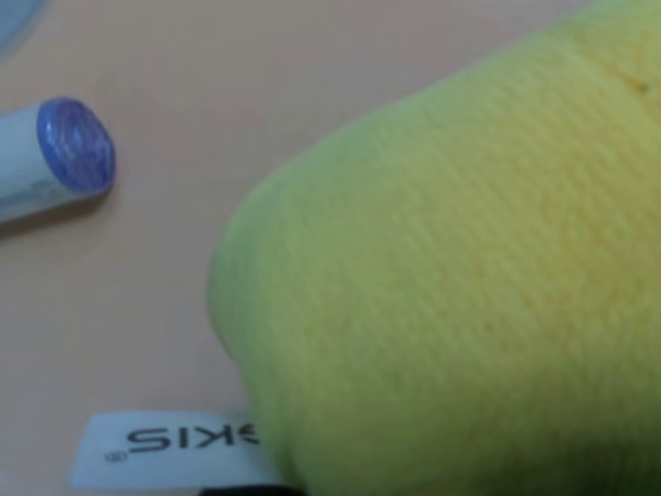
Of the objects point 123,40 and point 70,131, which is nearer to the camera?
point 70,131

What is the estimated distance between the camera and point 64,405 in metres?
0.395

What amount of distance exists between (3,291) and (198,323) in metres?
0.146

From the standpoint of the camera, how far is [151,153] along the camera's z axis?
406mm

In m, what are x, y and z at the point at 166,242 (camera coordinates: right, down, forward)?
(-0.104, -0.004, 0.392)

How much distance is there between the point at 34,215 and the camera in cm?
42.4

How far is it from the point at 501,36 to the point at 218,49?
175mm

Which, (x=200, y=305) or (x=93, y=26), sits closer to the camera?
(x=200, y=305)

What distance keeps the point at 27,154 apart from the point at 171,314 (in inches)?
4.83

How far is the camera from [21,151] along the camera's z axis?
14.28 inches

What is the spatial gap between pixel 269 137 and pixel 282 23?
7.4 cm

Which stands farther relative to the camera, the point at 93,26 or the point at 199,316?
the point at 93,26

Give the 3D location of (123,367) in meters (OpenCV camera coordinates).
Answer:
(-0.128, 0.072, 0.387)

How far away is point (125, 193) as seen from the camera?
40.6cm

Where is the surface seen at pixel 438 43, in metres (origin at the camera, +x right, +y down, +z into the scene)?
(0.060, -0.118, 0.364)

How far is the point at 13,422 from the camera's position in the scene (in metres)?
0.404

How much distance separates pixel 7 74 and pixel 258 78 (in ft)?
0.634

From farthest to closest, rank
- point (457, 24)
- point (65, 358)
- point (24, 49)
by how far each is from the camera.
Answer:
1. point (24, 49)
2. point (65, 358)
3. point (457, 24)

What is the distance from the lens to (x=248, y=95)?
39.3 centimetres

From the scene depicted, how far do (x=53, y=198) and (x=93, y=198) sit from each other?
0.107 feet

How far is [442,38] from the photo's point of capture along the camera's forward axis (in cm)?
36.4

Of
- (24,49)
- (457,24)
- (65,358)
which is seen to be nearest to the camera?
(457,24)

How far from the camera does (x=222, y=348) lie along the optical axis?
0.371m
